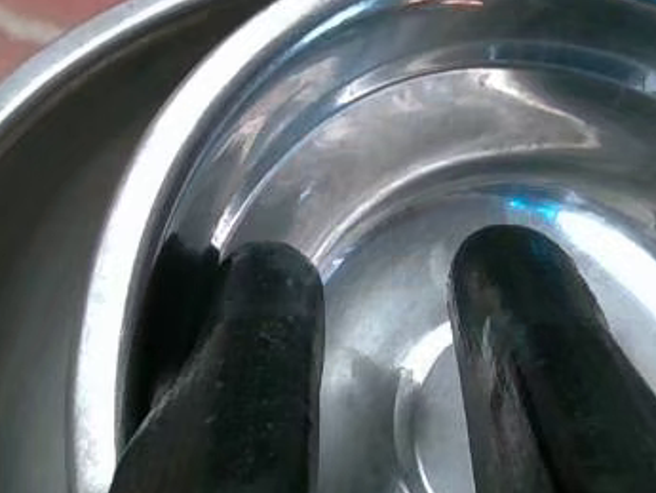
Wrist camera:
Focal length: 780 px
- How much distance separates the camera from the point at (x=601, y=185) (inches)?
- Somewhere near 6.0 inches.
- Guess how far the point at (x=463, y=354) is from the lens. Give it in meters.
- 0.099 meters from the camera.
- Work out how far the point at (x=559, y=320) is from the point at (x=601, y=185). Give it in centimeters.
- Approximately 8.4 centimeters.
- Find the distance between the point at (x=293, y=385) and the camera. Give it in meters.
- Approximately 0.071 meters.
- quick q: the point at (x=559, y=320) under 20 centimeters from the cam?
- Yes.
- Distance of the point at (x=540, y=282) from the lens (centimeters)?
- The camera is 8.8 centimeters from the point at (x=540, y=282).
